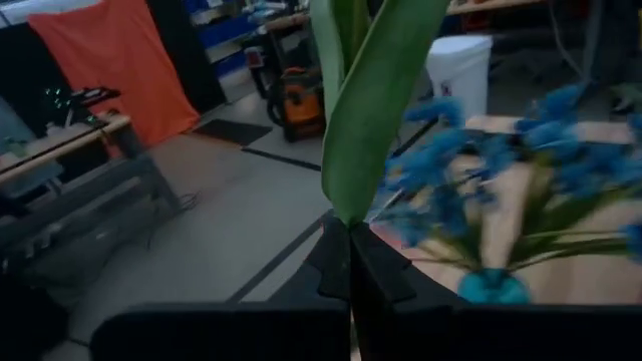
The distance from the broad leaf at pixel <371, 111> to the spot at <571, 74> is 3.4 m.
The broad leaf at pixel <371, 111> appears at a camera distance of 0.1 m.
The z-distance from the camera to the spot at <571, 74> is 2.6 m.
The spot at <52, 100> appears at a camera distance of 2.3 m.
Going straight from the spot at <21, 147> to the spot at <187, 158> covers 1.6 m.
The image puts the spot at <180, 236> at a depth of 2.3 m.
